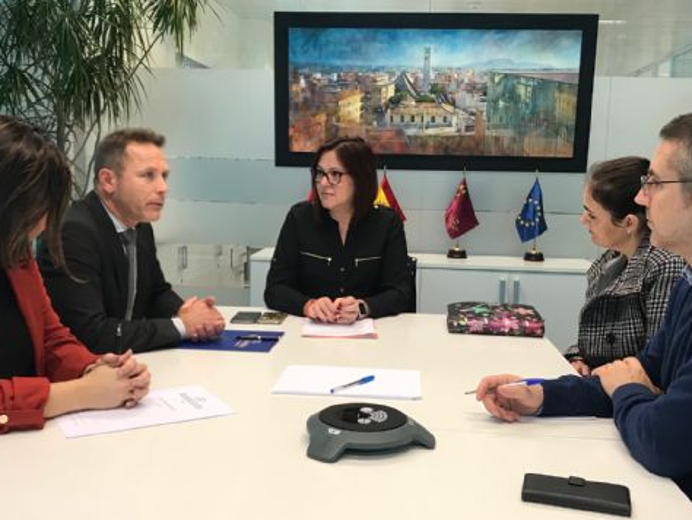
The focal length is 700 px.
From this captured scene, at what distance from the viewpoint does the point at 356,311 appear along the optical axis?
2.48 metres

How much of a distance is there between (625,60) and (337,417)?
4.23m

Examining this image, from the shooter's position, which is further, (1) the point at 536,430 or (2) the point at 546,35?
(2) the point at 546,35

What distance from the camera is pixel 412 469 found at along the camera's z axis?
128 cm

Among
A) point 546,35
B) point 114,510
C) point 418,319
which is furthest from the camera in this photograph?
point 546,35

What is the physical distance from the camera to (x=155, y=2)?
4.32m

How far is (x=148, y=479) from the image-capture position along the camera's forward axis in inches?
47.6

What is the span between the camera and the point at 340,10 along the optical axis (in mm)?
4914

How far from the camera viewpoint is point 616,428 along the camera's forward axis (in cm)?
150

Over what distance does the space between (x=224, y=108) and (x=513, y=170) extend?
2097mm

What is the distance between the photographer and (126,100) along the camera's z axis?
441 centimetres

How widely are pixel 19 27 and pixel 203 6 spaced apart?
4.33 ft

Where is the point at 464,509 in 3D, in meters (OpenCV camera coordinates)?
(0.20, 0.41, 1.13)

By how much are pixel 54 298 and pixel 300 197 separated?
305 cm

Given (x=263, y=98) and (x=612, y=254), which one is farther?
(x=263, y=98)

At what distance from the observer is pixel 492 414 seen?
1561 millimetres

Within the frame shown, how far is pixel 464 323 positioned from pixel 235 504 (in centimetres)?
144

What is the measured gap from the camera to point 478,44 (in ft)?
15.6

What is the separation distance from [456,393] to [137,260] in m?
1.28

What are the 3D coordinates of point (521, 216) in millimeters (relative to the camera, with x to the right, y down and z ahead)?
(1191, -291, 4704)

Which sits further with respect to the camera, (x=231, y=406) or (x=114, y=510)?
(x=231, y=406)

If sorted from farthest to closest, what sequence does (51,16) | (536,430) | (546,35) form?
(546,35) → (51,16) → (536,430)

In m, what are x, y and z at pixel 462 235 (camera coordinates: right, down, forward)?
(0.81, -0.17, 4.88)
